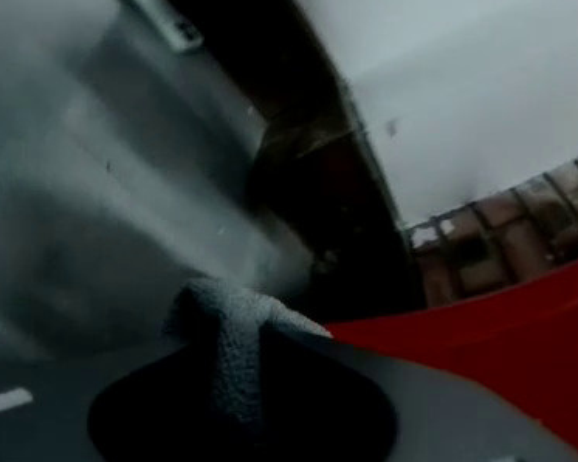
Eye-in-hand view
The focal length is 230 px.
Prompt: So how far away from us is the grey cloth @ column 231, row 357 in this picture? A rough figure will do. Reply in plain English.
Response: 0.09 meters, roughly.

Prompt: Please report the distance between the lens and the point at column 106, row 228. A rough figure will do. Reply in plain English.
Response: It's roughly 0.13 meters from the lens.

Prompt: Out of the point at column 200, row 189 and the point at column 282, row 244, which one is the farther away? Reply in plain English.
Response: That's the point at column 282, row 244.

